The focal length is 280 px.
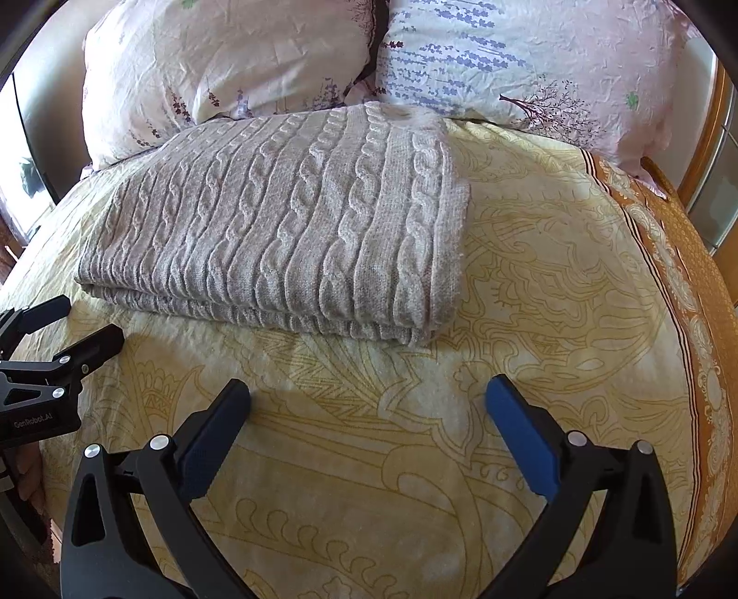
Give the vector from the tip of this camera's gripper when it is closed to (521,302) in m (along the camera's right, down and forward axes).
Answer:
(0.081, -0.035, 0.008)

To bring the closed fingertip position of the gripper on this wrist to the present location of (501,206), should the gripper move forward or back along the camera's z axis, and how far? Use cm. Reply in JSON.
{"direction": "forward", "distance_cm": 5.7}

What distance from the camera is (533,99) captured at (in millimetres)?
219

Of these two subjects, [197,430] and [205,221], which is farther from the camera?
[205,221]

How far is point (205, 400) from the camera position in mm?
107

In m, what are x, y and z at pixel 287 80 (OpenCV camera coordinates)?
(-0.094, -0.251, 0.246)

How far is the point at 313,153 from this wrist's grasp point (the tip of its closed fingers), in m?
0.12

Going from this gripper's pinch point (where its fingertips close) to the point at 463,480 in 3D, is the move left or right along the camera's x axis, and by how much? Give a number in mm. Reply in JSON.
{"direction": "right", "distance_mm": 35}

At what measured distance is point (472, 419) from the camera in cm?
10.4

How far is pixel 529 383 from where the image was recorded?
11.1 centimetres

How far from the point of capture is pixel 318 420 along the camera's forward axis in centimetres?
10.5

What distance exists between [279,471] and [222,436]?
0.03 meters

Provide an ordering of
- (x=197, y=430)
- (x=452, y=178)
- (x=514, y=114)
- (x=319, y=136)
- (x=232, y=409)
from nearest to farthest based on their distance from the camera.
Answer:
(x=197, y=430), (x=232, y=409), (x=452, y=178), (x=319, y=136), (x=514, y=114)

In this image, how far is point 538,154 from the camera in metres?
0.24

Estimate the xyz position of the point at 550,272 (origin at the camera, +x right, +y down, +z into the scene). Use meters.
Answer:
(0.112, -0.017, 0.150)

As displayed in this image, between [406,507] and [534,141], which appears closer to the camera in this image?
[406,507]

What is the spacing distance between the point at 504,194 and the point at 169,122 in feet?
1.38

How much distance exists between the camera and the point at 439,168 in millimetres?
121

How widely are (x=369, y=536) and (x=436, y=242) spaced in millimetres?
114

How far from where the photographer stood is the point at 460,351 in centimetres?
12.2

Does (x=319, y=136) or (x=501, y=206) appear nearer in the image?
(x=319, y=136)

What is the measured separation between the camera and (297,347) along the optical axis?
125 millimetres

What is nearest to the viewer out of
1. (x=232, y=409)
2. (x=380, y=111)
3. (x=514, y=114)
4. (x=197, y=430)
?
(x=197, y=430)

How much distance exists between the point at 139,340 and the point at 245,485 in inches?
4.09

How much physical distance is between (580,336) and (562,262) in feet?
0.18

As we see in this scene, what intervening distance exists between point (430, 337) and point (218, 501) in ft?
0.38

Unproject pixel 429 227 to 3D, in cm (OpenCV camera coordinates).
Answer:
(2.4, -2.8, 10.7)
